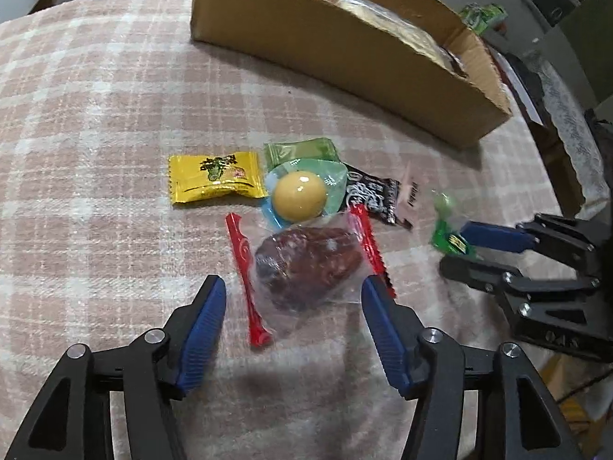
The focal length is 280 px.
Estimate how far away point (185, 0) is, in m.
0.179
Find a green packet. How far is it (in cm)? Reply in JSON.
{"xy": [321, 149], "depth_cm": 16.2}
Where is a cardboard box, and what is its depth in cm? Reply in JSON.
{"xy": [244, 11], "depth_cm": 13.9}
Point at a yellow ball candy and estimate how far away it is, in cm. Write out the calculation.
Pixel: (300, 194)
Edges: (272, 202), (326, 190)
Size in pixels = √((326 - 272)² + (202 - 190)²) = 55 px
Physical size ≈ 2.7 cm
Depth = focal length · physical size / size in pixels = 280 · 2.7 / 55 = 13.7 cm
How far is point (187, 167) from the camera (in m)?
0.132
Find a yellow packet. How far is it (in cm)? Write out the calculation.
Pixel: (195, 176)
Edges: (169, 179), (262, 173)
Size in pixels = √((262 - 169)² + (179 - 173)²) = 93 px
Physical size ≈ 4.7 cm
Depth = focal length · physical size / size in pixels = 280 · 4.7 / 93 = 14.2 cm
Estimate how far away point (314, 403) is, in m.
0.114
